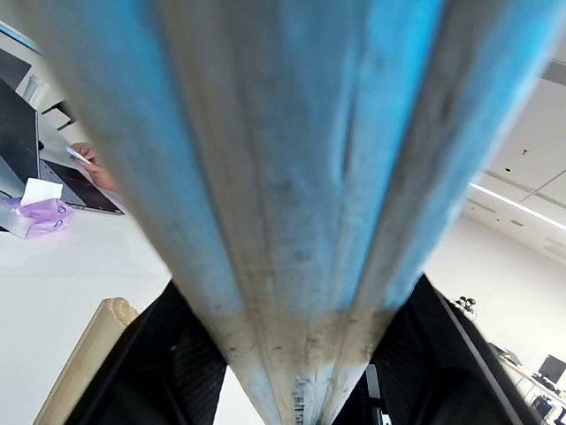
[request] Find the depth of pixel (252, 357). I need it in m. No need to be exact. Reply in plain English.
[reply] Pixel (252, 357) sits 0.07 m from the camera.
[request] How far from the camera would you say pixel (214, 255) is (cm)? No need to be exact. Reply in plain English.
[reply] Pixel (214, 255) lies at roughly 5 cm from the camera.
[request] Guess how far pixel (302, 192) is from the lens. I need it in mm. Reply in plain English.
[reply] Pixel (302, 192) sits 43 mm from the camera.
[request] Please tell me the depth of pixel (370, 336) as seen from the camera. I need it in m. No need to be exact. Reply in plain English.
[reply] The estimated depth of pixel (370, 336) from the camera is 0.07 m.
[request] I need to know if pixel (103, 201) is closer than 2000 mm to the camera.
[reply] yes
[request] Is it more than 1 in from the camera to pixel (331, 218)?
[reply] yes
